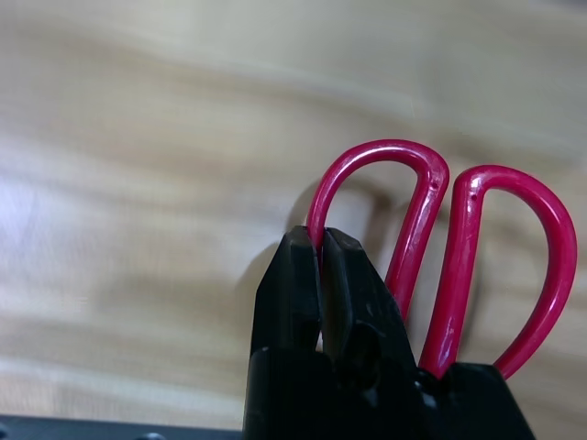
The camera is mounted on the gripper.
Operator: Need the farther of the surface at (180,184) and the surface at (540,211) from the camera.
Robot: the surface at (180,184)
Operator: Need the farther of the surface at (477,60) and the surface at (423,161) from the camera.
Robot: the surface at (477,60)
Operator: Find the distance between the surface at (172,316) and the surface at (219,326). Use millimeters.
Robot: 18 mm
